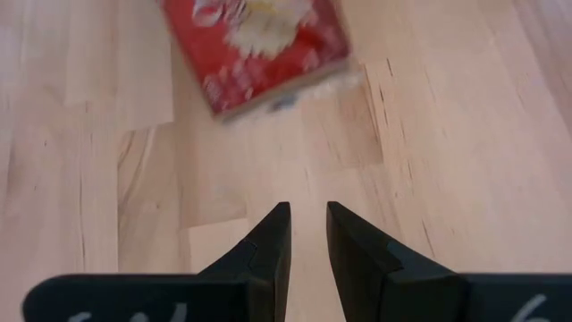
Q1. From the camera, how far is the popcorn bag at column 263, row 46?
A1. The popcorn bag is at a depth of 20.8 cm.

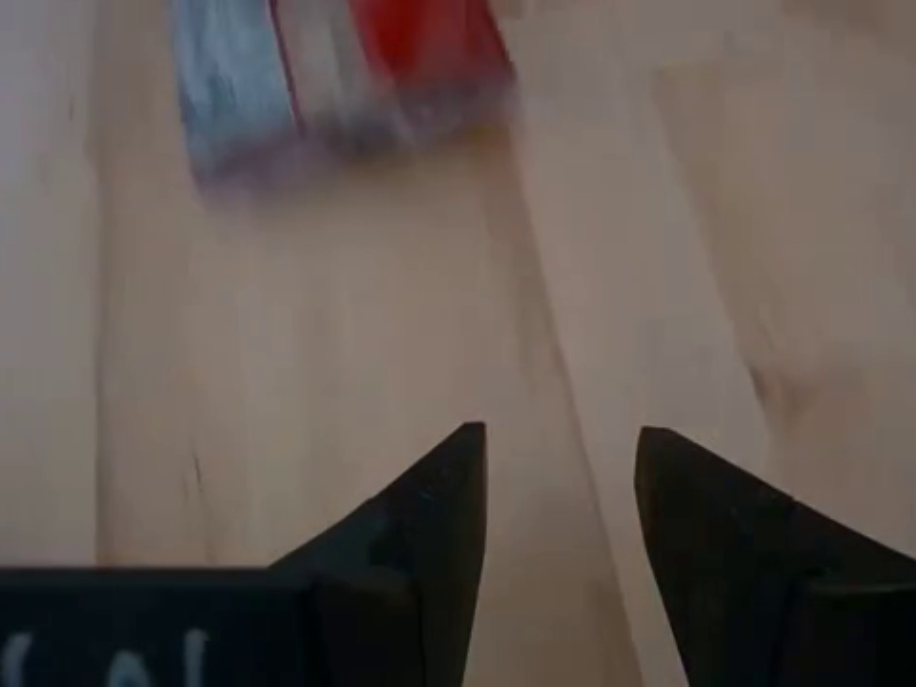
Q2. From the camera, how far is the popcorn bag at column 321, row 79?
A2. The popcorn bag is at a depth of 18.9 cm.

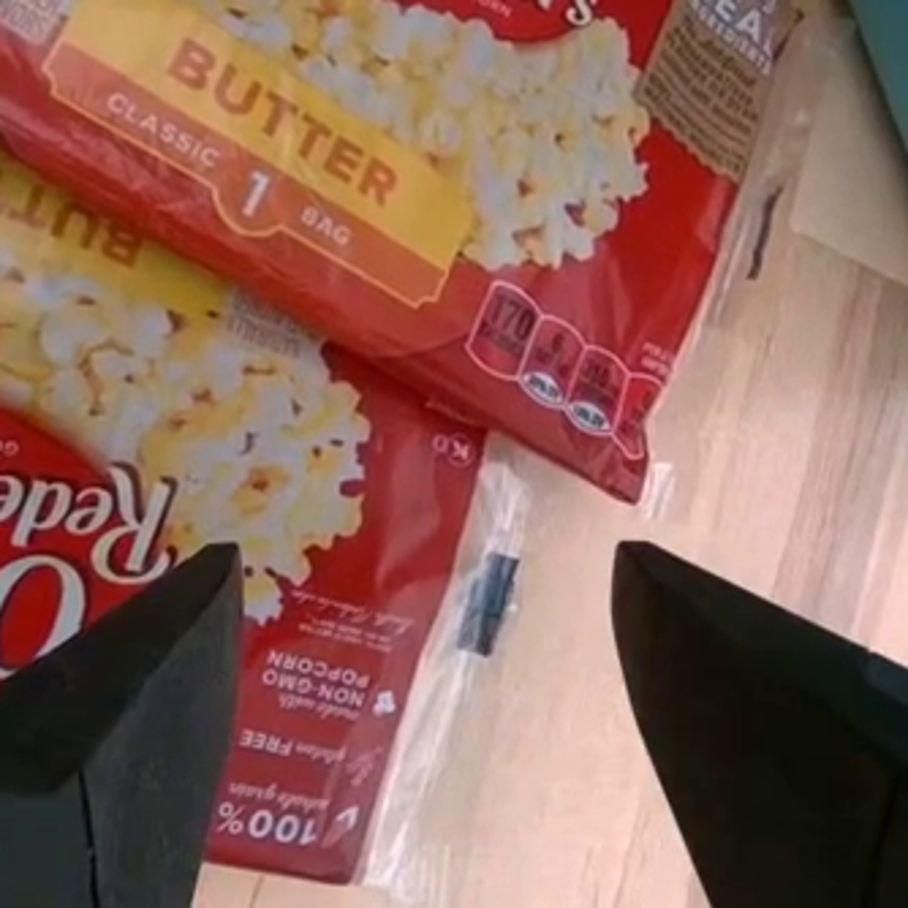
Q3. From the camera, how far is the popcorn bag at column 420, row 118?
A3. The popcorn bag at column 420, row 118 is at a depth of 13.4 cm.

